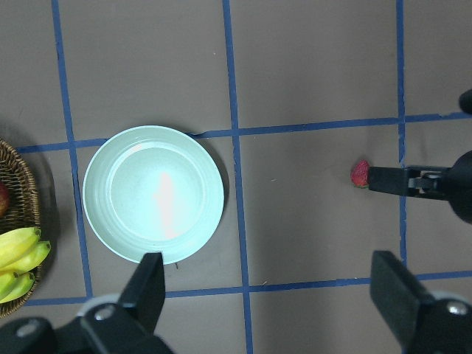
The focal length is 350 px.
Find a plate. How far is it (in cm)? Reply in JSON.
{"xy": [153, 191], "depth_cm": 50.0}
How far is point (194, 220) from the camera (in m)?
0.502
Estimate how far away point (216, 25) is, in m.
0.479
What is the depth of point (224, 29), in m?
0.480
